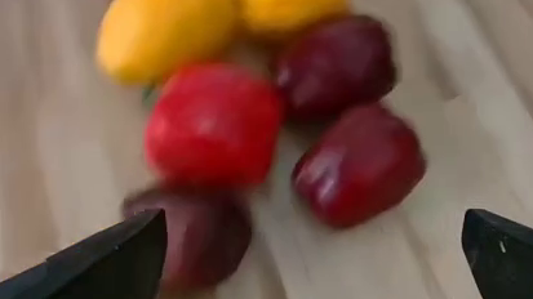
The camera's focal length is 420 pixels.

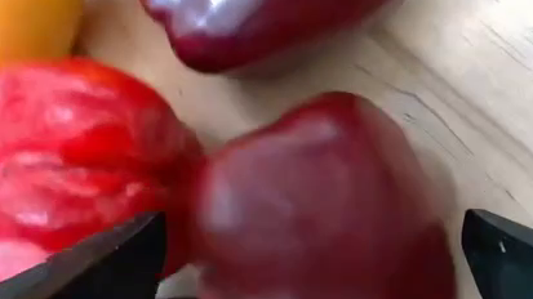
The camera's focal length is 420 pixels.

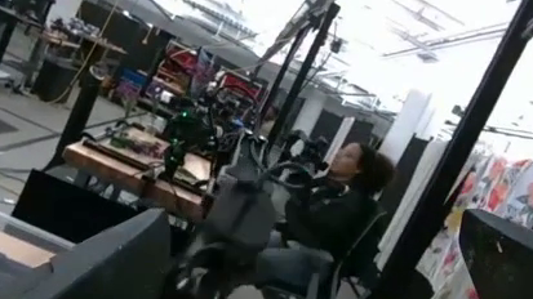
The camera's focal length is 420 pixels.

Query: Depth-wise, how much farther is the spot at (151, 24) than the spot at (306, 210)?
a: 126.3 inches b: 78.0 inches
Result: a
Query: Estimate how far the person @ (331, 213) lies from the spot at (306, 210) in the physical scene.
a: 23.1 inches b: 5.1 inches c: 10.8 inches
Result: b
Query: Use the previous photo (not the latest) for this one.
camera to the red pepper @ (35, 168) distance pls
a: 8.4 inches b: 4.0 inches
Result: b
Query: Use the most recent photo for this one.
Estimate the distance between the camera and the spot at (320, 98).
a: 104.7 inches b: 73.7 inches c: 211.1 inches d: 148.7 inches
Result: c
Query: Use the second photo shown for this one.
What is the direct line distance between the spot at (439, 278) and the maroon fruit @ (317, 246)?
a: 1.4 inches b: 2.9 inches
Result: a
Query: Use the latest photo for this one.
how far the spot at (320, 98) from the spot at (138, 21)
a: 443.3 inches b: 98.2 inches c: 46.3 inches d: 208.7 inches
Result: b
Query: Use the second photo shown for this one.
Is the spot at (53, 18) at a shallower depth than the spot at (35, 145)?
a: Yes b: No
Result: b
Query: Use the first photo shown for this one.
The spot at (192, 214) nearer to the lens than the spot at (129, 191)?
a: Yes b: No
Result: a
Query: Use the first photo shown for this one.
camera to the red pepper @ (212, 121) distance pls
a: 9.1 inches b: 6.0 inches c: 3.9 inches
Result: a
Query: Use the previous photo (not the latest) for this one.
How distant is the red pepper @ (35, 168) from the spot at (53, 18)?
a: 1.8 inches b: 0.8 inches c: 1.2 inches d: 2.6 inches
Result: d
